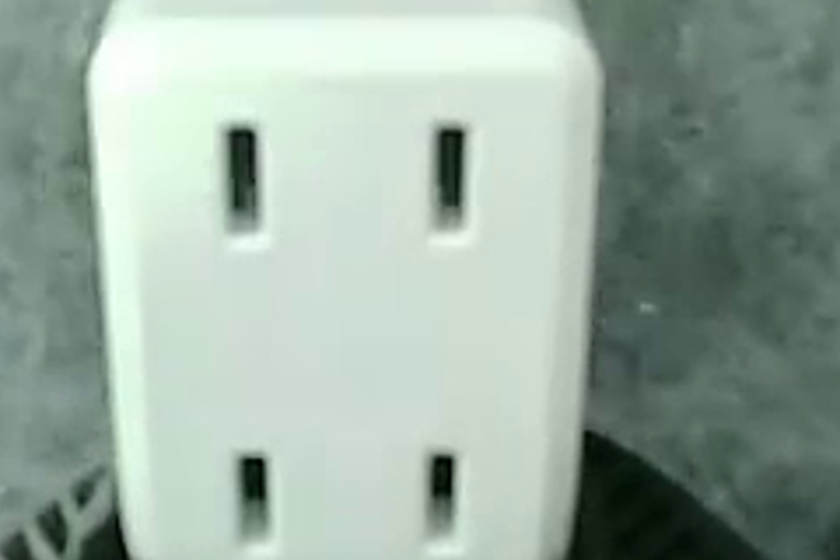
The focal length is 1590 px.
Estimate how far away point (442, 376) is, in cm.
10.1
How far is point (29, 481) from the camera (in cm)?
14.3
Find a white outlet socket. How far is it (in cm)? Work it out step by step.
Location: (351, 278)
Edge pixels: (106, 341), (586, 341)
Span in pixels = 586 - 106 = 480 px
True span ≈ 3.1 cm
Depth = focal length · true span / span in pixels = 1590 · 3.1 / 480 = 10.3 cm
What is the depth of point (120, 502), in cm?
10.9
